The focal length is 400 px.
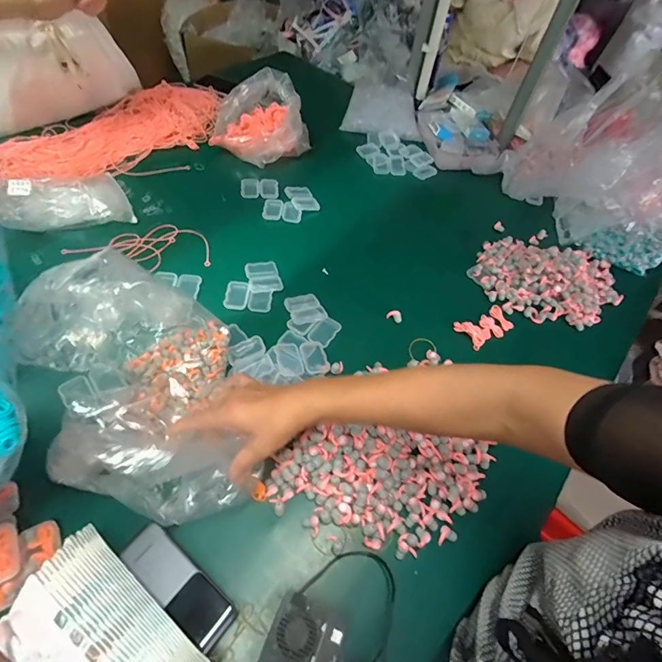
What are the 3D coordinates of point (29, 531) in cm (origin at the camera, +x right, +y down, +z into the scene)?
(-32.6, 21.7, 43.1)

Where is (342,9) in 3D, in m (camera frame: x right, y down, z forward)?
(0.040, -1.085, 1.345)

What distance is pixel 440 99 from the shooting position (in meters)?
1.094

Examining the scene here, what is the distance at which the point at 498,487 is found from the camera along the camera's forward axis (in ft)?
1.732

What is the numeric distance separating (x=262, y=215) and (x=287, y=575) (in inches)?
24.85

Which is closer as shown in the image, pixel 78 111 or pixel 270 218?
pixel 270 218

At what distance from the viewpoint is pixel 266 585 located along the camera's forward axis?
1.464 ft

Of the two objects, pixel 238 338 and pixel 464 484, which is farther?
pixel 238 338

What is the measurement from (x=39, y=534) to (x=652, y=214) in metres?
1.179

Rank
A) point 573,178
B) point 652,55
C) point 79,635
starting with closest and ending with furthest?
point 79,635 → point 652,55 → point 573,178

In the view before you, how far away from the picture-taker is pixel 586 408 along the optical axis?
0.276m

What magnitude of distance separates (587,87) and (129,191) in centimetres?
129.4

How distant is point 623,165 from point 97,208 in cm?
99.0

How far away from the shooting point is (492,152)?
1025mm

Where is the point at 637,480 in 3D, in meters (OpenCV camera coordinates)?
(0.190, 0.093, 0.247)

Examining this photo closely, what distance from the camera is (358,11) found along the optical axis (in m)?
1.258

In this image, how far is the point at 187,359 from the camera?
54.2 cm

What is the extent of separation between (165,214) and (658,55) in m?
0.940

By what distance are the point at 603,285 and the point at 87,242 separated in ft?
3.173

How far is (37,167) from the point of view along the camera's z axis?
0.781 m

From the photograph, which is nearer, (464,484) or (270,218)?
(464,484)

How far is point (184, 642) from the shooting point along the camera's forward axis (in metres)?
0.358

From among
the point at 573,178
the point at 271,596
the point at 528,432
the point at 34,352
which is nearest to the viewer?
the point at 528,432
